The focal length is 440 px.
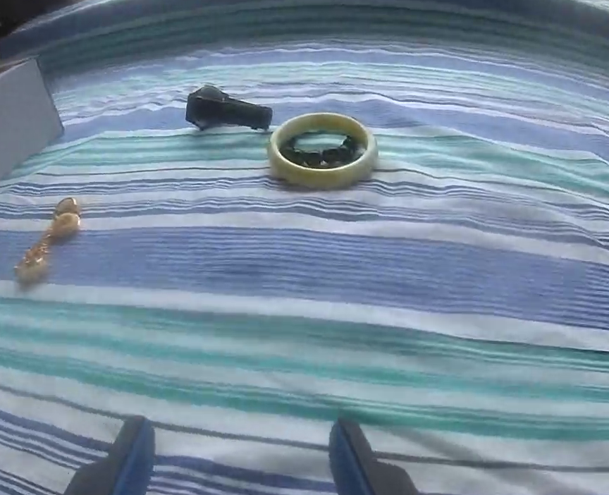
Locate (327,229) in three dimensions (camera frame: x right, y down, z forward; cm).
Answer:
(1.3, -1.1, 25.3)

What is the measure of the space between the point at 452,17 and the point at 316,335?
0.61 meters

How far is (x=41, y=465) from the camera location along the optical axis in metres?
0.14

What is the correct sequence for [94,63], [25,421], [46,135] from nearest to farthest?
1. [25,421]
2. [46,135]
3. [94,63]

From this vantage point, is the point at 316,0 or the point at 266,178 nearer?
the point at 266,178

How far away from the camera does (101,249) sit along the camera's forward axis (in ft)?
0.84

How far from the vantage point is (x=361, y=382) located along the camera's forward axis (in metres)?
0.17

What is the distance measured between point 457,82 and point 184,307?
40.5 centimetres

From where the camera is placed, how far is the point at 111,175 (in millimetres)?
330

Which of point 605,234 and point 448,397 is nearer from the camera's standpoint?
point 448,397

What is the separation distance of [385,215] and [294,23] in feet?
1.65

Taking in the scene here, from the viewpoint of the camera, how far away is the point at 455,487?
0.14 metres

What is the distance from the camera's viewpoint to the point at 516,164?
30.9 cm

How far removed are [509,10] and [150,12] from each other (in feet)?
1.92

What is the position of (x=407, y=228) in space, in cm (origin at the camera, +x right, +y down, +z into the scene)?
(6.0, -1.2, 25.0)

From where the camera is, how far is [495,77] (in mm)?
476

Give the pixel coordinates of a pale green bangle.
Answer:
(323, 150)

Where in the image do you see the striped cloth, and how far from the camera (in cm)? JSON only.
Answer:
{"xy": [388, 316], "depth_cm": 20.1}

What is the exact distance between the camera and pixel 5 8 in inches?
28.73
